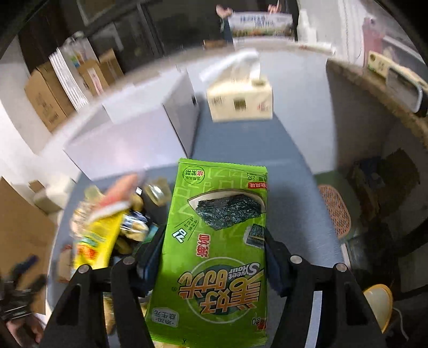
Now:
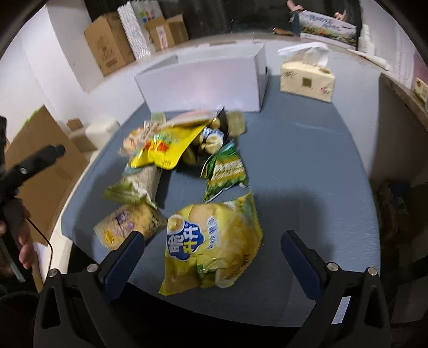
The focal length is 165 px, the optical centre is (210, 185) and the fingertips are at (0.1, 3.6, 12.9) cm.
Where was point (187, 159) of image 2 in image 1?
[121, 250]
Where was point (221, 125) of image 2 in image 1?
[144, 201]
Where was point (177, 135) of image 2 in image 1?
[101, 233]
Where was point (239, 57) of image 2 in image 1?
[148, 110]
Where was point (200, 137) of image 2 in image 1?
[122, 229]
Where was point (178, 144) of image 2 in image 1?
[103, 244]
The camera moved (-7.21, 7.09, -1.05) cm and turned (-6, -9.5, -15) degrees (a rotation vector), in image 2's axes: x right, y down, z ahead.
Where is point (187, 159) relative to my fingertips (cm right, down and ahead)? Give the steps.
Match in image 1: (121, 250)
Lens distortion: too large to triangulate
Estimated depth ≈ 22.3 cm
Right of the camera = (x - centre x) * depth / focal length = (187 - 210) * 22.3 / 165 = -3.1 cm
Down from the camera = (y - centre y) * depth / focal length = (159 - 185) * 22.3 / 165 = -3.5 cm
Offset = (right, down, depth) - fingertips = (-3.1, -3.5, 22.3) - (0.1, 3.6, 12.9) = (-3.2, -7.1, 9.4) cm
Between the fingers? no
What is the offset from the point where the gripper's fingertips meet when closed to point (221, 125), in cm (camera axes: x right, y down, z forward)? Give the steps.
Match in image 1: (144, 201)
Lens distortion: too large to triangulate
Estimated depth ≈ 22.7 cm
Right of the camera ≈ 1.6 cm
Down from the camera ≈ -8.6 cm
Offset = (right, down, depth) - fingertips = (1.6, -8.6, 22.7) - (0.1, 3.6, 12.9) = (1.5, -12.2, 9.8) cm
Between the fingers? no
